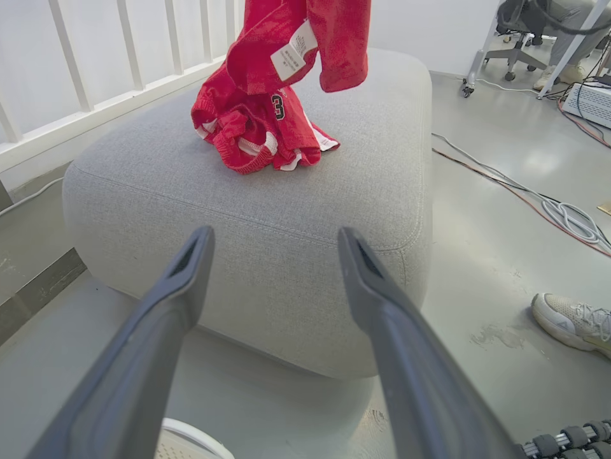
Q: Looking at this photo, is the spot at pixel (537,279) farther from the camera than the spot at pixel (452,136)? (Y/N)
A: N
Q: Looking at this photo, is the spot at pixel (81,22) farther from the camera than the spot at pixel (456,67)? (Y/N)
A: N
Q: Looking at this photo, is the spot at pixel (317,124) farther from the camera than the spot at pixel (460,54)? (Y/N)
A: N
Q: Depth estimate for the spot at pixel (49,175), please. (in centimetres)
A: 77.7
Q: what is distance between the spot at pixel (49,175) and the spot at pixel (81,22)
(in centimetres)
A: 46.0
